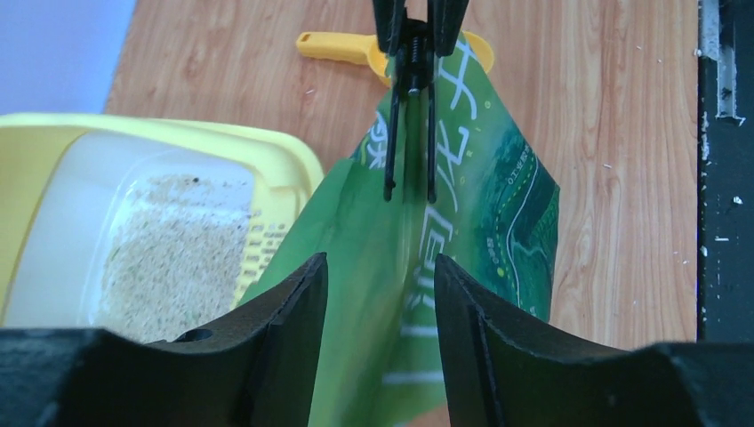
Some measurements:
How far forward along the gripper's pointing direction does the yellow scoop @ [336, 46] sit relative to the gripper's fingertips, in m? ~0.300 meters
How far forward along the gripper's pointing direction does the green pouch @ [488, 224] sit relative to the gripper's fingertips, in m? ~0.047 meters
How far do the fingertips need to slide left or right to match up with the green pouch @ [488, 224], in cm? right: 5.8 centimeters
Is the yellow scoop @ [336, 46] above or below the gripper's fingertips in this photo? above
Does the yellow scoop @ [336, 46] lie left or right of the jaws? left
